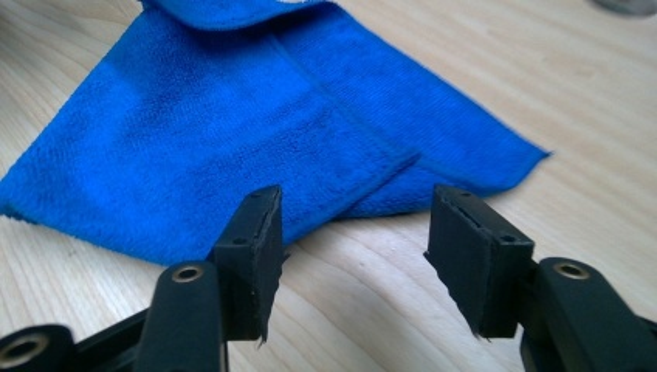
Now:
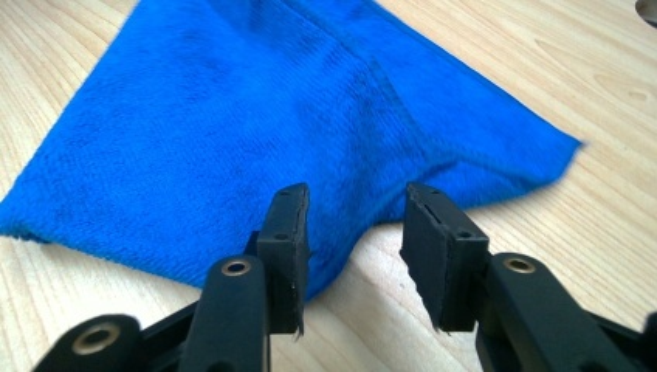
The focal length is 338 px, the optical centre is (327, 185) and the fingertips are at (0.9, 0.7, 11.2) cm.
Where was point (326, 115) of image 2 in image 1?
[291, 124]
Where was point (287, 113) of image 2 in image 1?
[251, 119]
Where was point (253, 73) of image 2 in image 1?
[224, 81]
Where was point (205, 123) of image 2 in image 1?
[173, 122]
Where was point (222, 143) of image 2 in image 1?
[185, 140]
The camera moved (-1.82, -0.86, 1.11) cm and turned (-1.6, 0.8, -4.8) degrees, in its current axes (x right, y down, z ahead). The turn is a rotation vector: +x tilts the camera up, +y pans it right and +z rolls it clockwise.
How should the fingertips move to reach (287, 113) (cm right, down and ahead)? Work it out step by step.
Match in image 1: (251, 119)
Lens distortion: small
Corrected for the turn = (251, 119) rotated by (1.6, -0.8, 4.8) degrees = (252, 103)
Disparity in x = 252 − 287 = -35 px
Pixels from centre = 252 − 327 = -75 px
Depth = (focal length × move right − pixels from centre × move ahead) / disparity = (338 × (-1.82) − (-75) × 1.11) / (-35) = (-615.16 − (-83.25)) / (-35) = -531.91 / (-35) = 15.2 cm
Right of the camera = (x − centre x) × depth / focal length = (287 − 327) × 15.2 / 338 = -1.8 cm
Down from the camera = (y − centre y) × depth / focal length = (113 − 185) × 15.2 / 338 = -3.2 cm
Offset = (right, down, depth) − fingertips = (-1.8, -3.2, 15.2) − (0.9, 0.7, 11.2) = (-2.7, -3.9, 4.0) cm
Between the fingers? no
